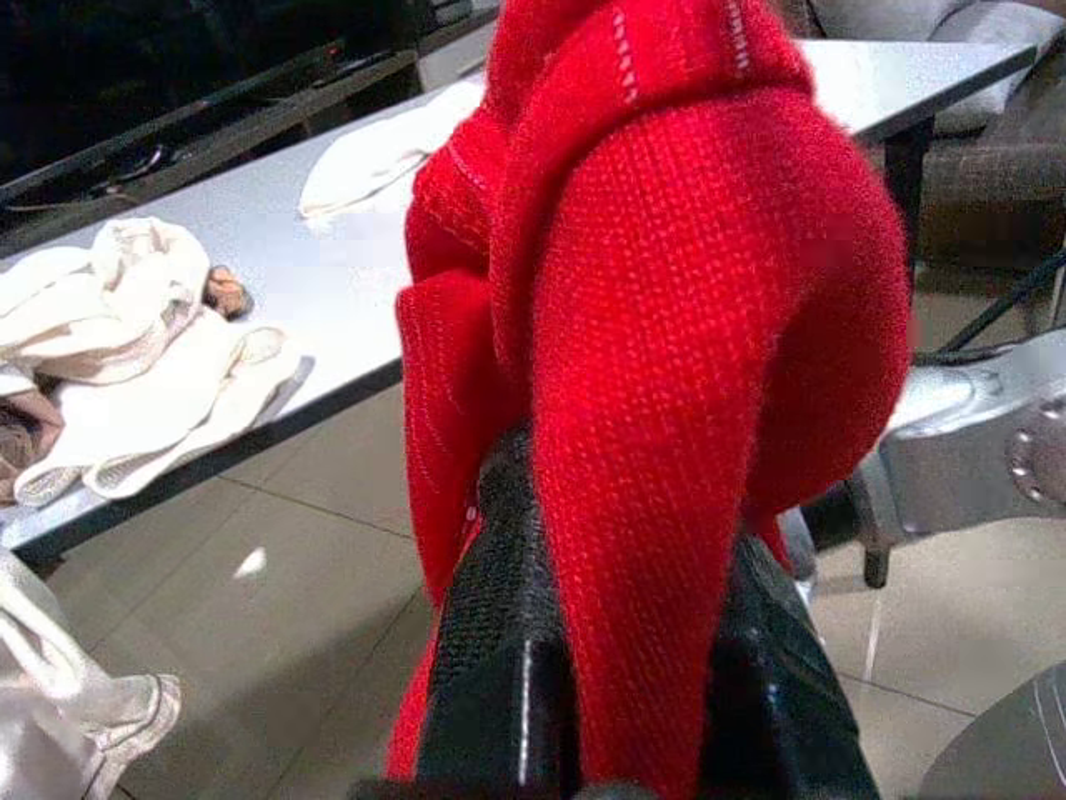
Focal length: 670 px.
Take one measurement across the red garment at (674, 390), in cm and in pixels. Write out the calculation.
Actual size ≈ 6.3 cm
Edges: (410, 255), (842, 476)
Apparent size = √((842 - 410)² + (476 - 255)²) = 485 px
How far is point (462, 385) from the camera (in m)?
0.090
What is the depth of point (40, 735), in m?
0.353
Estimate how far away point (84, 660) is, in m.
0.329
